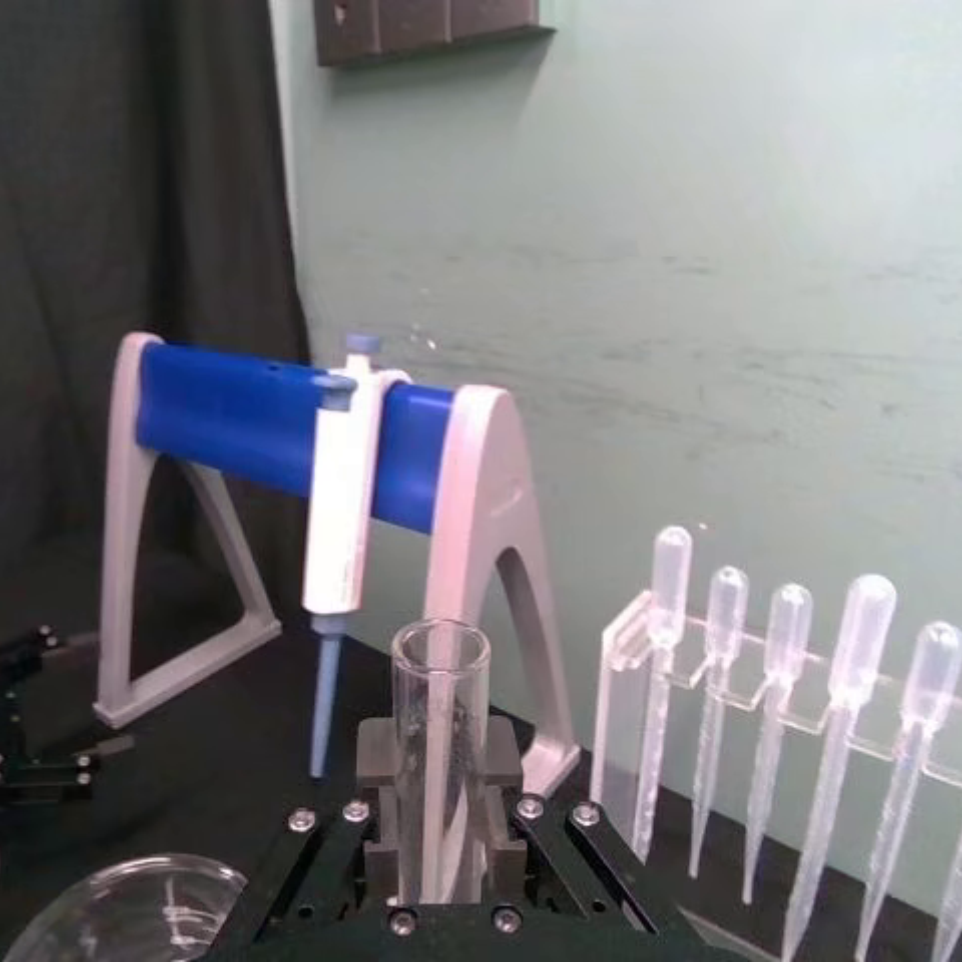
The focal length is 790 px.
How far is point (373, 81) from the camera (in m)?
0.81
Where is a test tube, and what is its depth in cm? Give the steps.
Position in the image: (439, 656)
Edges: (399, 761), (482, 761)
Apparent size = 482 − 399 = 83 px
True size ≈ 1.4 cm
Depth = focal length × true size ÷ apparent size = 790 × 1.4 ÷ 83 = 13.3 cm
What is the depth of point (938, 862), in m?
0.68
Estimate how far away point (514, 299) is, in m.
0.79
